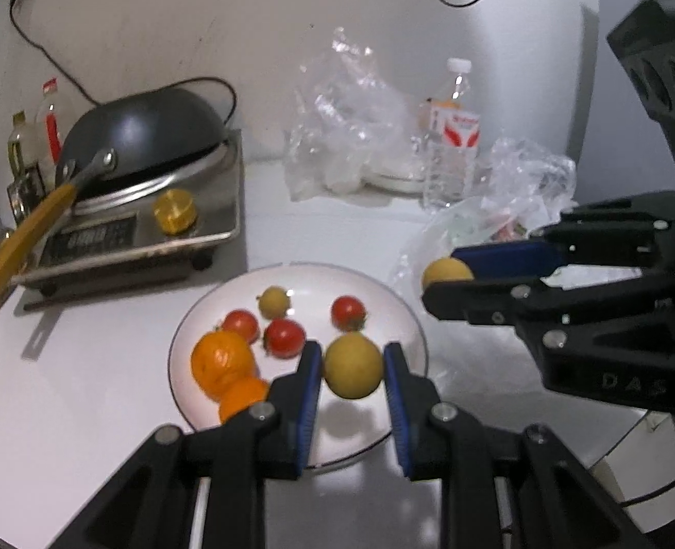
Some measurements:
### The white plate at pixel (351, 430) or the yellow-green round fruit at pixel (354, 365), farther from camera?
The white plate lies farther out.

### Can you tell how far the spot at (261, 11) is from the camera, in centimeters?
Around 45.2 cm.

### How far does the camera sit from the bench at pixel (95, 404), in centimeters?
Close to 17.8 cm.

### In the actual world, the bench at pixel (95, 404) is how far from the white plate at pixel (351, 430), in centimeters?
Roughly 20.0 cm in a straight line.

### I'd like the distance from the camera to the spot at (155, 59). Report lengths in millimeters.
I'd estimate 451 mm.

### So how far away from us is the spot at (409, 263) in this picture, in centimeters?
30.1 cm, roughly.

